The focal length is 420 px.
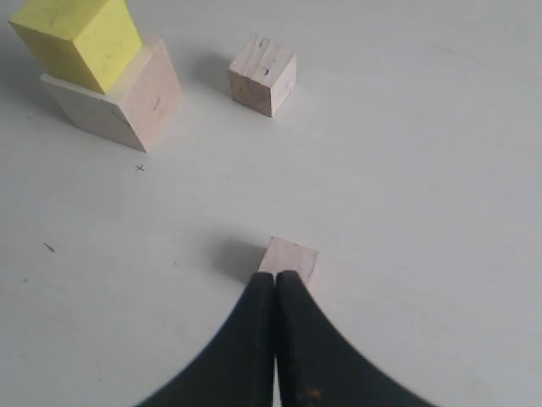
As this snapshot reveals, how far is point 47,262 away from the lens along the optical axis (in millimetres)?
370

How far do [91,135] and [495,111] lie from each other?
406 mm

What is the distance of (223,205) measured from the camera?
1.269 ft

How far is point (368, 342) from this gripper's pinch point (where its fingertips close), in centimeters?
24.1

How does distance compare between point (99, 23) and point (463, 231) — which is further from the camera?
point (463, 231)

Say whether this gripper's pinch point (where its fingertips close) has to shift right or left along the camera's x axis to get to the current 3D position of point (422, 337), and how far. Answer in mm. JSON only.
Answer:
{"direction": "right", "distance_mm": 118}

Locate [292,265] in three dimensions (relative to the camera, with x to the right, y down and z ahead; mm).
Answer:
(17, 60, 320)

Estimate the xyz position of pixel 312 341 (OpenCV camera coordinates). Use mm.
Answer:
(8, 29, 80)

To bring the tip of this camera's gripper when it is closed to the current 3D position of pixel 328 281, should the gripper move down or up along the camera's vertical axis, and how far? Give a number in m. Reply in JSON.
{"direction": "down", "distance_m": 0.046}

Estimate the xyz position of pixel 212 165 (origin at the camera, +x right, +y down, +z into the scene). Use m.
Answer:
(-0.056, -0.021, 0.406)

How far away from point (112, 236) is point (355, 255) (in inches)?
8.54

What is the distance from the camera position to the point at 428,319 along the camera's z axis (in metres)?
0.336

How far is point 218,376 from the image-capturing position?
0.069 meters

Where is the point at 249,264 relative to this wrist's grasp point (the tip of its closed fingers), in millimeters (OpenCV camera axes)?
(-19, 33, 242)

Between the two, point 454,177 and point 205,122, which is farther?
point 205,122

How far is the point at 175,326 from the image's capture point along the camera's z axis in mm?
342

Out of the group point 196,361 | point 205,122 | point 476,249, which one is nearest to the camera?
point 196,361

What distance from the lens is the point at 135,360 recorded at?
13.07 inches

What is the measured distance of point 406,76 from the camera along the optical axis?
1.453 feet

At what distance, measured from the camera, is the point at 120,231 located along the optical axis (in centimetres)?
38.0

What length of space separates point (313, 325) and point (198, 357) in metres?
0.024

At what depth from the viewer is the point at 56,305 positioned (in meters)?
0.353

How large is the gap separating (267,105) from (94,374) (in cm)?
27.6

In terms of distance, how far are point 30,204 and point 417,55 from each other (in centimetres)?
41.9

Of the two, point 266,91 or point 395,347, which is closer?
point 395,347

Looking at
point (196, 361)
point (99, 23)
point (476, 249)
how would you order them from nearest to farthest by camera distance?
point (196, 361), point (99, 23), point (476, 249)

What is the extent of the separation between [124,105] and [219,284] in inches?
6.69
